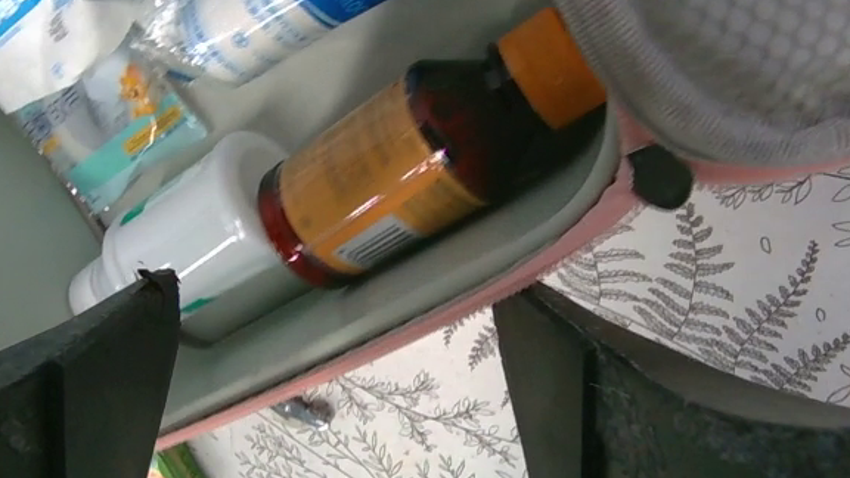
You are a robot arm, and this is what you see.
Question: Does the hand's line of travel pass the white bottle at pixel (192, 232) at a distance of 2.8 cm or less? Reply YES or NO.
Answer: NO.

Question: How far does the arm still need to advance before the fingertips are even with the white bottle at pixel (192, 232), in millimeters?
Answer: That'd be 41 mm.

